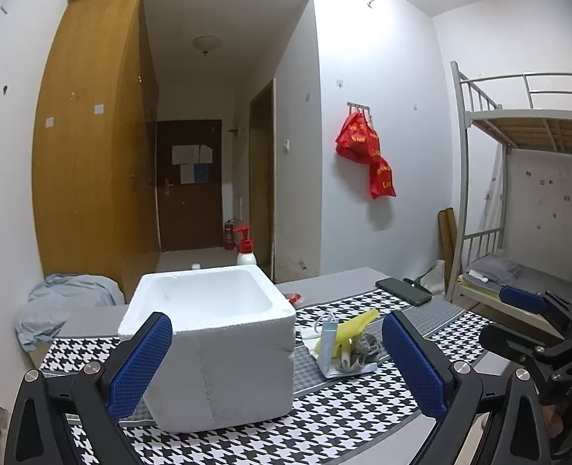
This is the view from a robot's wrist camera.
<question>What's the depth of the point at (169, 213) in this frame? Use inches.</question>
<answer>About 143.2 in</answer>
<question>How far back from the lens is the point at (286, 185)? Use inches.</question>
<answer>About 81.6 in</answer>
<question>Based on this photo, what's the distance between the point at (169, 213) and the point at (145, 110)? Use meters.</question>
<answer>About 1.801 m</answer>
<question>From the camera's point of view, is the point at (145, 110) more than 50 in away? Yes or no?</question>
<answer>Yes</answer>
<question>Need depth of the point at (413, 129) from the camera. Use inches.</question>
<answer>About 71.9 in</answer>
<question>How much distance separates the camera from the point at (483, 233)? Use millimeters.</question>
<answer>About 1439 mm</answer>
